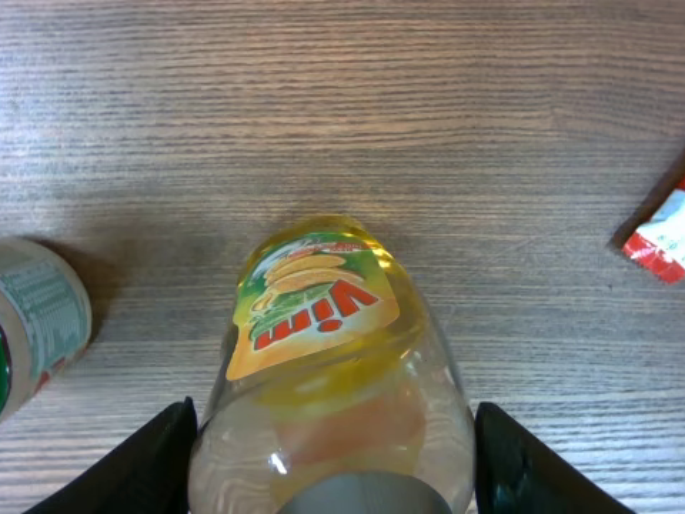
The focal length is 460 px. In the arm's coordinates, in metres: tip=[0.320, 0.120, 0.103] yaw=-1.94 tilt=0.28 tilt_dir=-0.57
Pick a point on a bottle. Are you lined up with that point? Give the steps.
Bottle: at (0, 306)
Spot straight below the gripper: (332, 425)
Offset right in the picture ≈ -0.106 m
Offset up in the picture ≈ 0.010 m
Picture right, in the arm's axes = (cos(yaw), sin(yaw)) = (cos(-1.94), sin(-1.94)) = (-0.361, -0.933)
Picture up, in the arm's axes = (-sin(yaw), cos(yaw)) = (0.933, -0.361)
Move = offset right × picture right + offset up × picture up = -0.106 × (-0.361, -0.933) + 0.010 × (0.933, -0.361) = (0.048, 0.095) m
New position = tip + move = (0.320, 0.120) + (0.048, 0.095) = (0.368, 0.215) m
Distance to move = √(0.048² + 0.095²) = 0.106 m
Lined up (within 0.02 m)? 0.106 ≥ 0.02, so no
